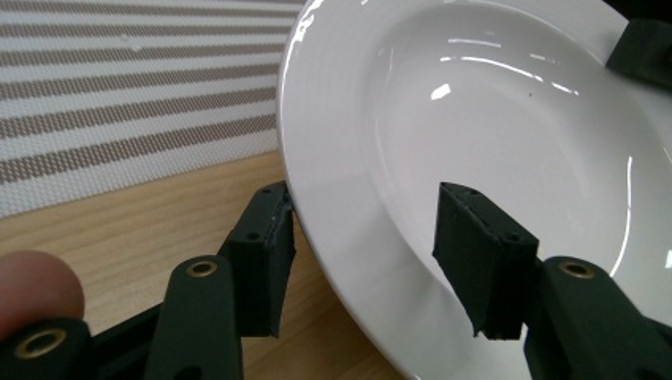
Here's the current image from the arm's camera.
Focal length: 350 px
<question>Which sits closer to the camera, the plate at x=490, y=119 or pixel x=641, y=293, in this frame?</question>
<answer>Pixel x=641, y=293</answer>
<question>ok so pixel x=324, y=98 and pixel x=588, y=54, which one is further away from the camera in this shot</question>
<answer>Pixel x=588, y=54</answer>
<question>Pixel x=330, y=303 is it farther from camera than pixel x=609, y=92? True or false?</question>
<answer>False</answer>
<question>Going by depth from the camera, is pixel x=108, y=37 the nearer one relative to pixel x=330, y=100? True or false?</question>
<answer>False</answer>
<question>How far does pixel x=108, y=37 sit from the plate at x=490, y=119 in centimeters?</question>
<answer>Approximately 21.3 cm</answer>
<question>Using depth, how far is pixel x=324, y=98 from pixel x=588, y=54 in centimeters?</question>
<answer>Approximately 15.8 cm</answer>
